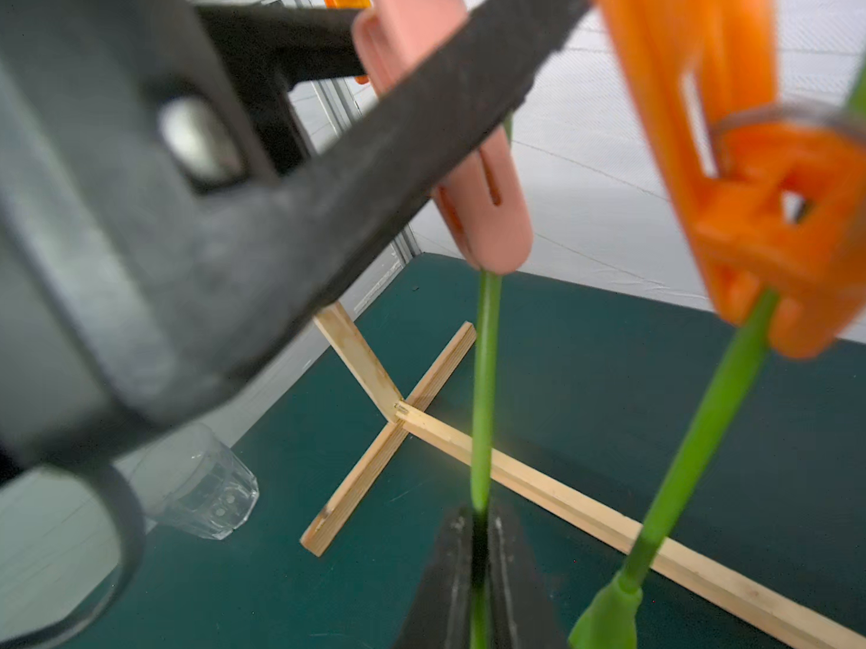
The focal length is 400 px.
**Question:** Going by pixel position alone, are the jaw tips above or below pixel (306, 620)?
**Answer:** above

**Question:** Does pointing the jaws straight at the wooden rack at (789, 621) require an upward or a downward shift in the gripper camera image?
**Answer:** down

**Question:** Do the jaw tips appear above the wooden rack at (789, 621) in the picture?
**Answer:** yes

